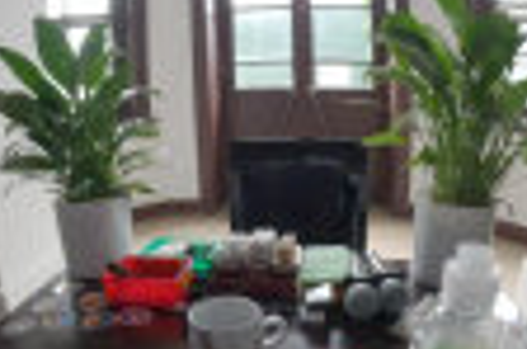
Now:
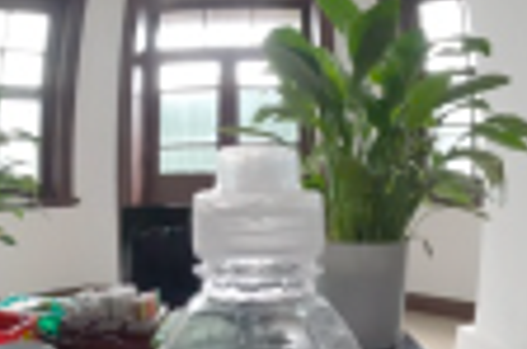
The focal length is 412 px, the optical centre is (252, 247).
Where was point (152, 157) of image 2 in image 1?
[228, 74]
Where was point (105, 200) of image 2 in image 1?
[185, 118]
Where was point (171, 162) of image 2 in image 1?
[247, 78]
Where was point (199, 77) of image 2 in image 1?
out of view
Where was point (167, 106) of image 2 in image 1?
[239, 24]
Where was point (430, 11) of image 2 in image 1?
out of view
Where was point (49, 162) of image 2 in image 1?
hidden
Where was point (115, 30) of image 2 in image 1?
out of view
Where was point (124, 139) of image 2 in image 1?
[199, 57]
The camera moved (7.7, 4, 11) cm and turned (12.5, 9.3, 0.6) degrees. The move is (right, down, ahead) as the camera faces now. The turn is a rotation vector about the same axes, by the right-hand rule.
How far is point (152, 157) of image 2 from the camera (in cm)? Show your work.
Match in image 1: (228, 74)
Lens distortion: too large to triangulate
Estimated depth: about 379.7 cm
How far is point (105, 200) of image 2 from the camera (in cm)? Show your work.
Match in image 1: (185, 118)
Lens distortion: too large to triangulate
Estimated depth: about 363.3 cm
